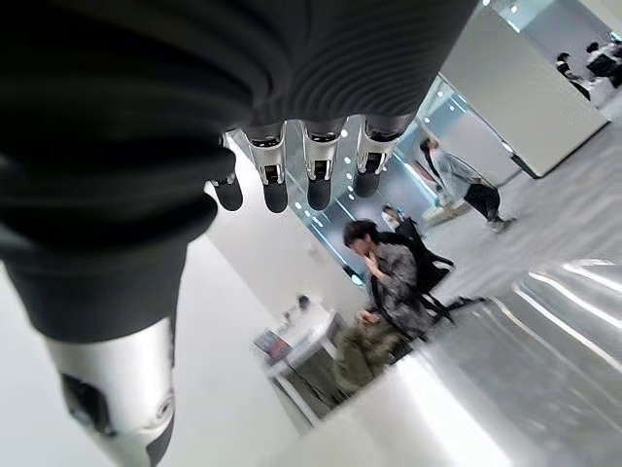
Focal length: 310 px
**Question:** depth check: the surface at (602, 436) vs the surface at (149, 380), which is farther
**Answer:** The surface at (602, 436)

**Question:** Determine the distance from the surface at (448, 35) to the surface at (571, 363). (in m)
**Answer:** 0.308 m

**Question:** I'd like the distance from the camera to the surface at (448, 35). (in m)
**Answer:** 0.067 m

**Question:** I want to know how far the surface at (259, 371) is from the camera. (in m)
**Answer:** 1.826 m

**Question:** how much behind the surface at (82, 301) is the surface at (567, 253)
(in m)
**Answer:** 1.763 m

